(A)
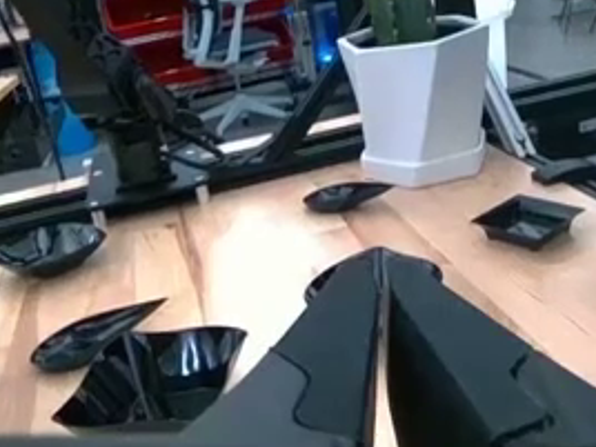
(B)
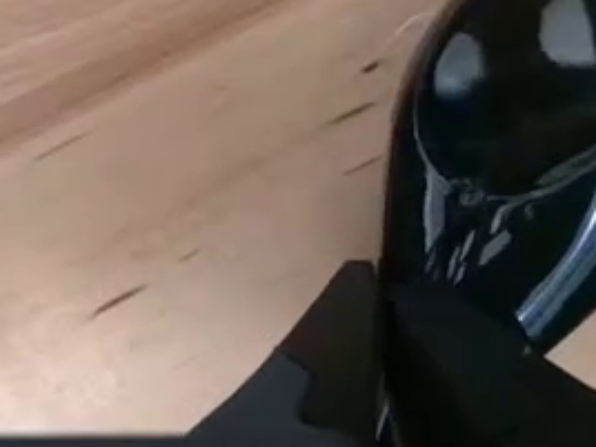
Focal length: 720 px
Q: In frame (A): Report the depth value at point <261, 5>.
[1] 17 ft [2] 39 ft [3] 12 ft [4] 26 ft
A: [3] 12 ft
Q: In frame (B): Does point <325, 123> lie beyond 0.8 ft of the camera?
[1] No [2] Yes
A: [1] No
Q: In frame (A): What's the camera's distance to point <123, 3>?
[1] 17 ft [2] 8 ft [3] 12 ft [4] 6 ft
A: [3] 12 ft
